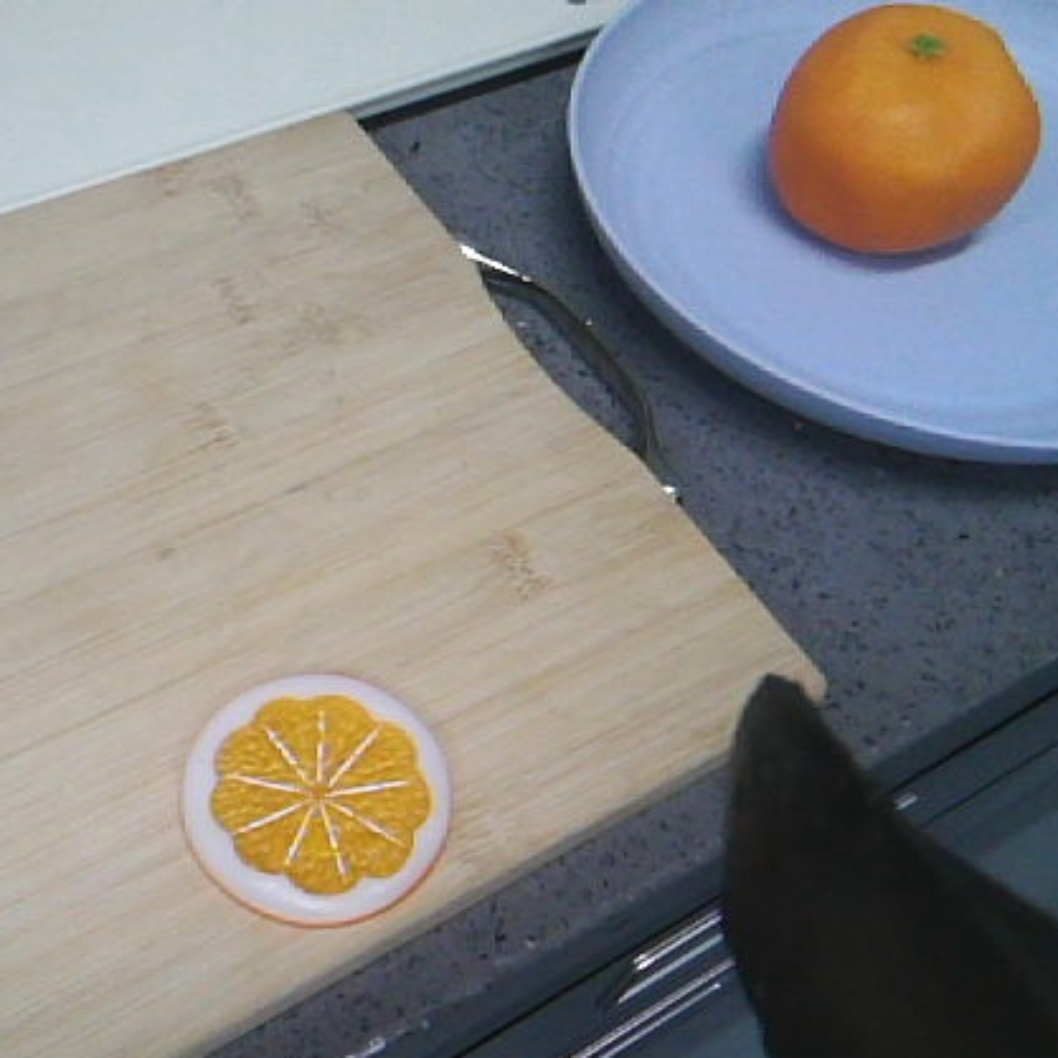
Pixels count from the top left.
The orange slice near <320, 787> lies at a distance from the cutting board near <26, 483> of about 0.113 m.
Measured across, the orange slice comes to 0.057 m.
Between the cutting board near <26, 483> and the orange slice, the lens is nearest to the orange slice.
